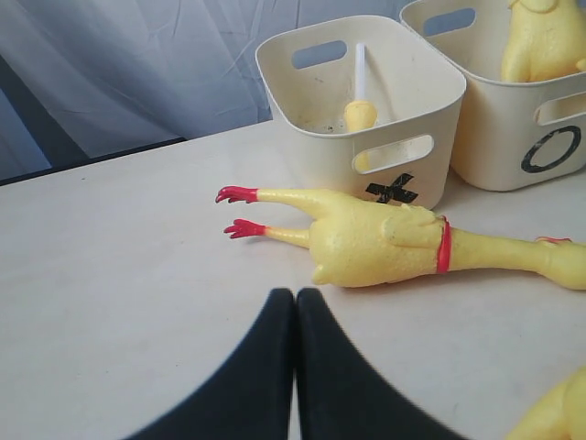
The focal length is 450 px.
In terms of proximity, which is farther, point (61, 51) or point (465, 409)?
point (61, 51)

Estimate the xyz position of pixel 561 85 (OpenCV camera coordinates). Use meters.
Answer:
(0.242, -0.102, 0.409)

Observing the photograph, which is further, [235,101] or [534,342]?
[235,101]

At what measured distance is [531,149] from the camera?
18.21 inches

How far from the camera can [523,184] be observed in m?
0.50

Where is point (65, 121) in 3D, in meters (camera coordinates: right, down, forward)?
(-0.464, -0.159, 0.932)

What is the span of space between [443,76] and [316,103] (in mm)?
211

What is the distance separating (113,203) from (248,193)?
247mm

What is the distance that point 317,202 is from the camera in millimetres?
417

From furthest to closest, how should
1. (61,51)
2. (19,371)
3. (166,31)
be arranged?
(61,51), (166,31), (19,371)

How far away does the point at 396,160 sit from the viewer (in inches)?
22.43

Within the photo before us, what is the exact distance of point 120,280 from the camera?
49.6cm

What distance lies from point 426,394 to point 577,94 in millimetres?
303

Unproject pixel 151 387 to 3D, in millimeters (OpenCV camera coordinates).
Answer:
(-123, 165, 400)

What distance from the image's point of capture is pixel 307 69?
604mm

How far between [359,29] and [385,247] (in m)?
0.32

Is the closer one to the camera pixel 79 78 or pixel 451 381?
pixel 451 381

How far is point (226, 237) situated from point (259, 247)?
4.5 centimetres

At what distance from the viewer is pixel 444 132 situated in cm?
42.3

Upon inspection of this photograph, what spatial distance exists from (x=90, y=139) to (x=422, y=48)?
754 millimetres

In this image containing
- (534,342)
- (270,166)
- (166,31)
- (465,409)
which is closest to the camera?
(465,409)

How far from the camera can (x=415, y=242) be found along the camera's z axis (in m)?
0.39

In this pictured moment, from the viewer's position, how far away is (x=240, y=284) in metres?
0.47
